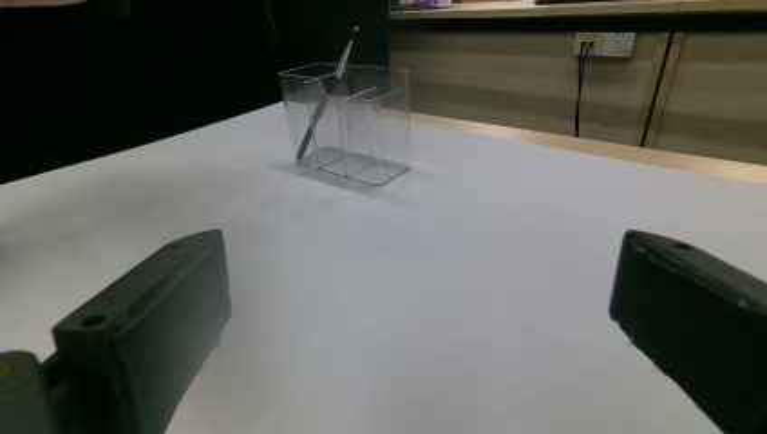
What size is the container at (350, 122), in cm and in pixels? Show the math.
Physical span ≈ 11.5 cm
Edge pixels: (344, 69), (344, 176)
Apparent span = 176 - 69 = 107 px
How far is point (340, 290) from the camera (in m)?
0.26
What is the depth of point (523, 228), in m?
0.30
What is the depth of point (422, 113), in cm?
177.7
